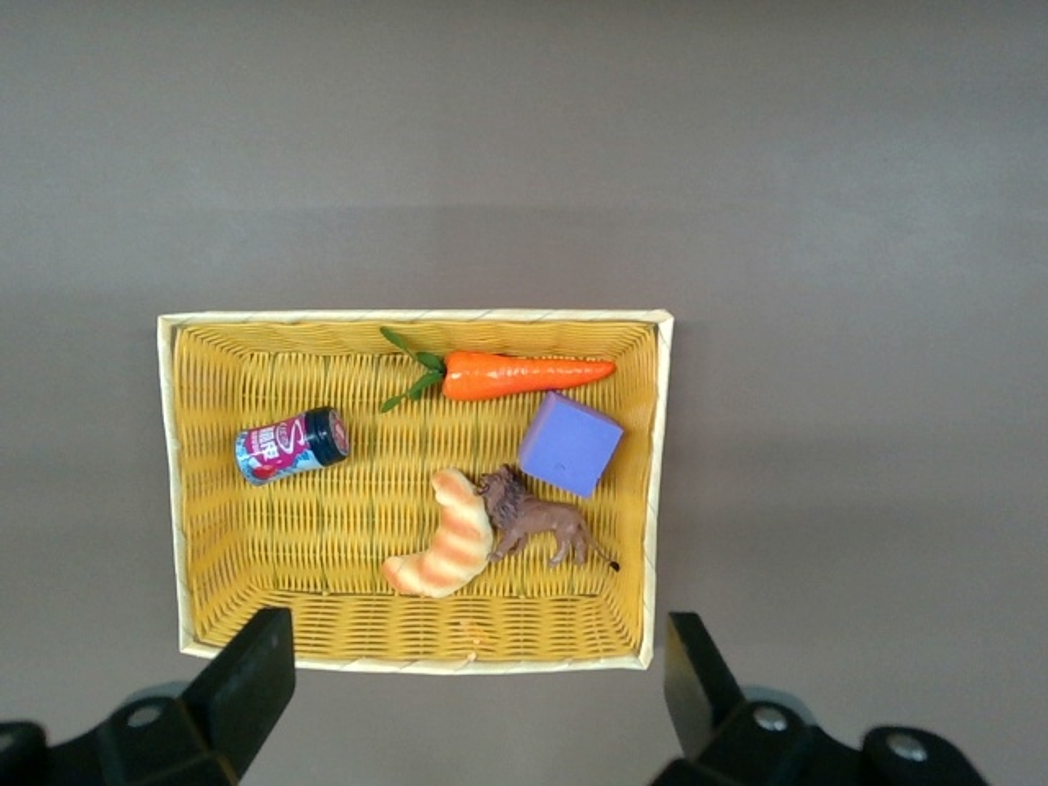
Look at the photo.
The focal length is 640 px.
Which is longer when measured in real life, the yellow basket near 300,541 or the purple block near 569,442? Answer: The yellow basket
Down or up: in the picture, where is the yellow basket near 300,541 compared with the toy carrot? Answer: Down
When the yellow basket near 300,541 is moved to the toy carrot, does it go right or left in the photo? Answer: Right
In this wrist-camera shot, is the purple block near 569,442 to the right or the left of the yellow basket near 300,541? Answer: Right
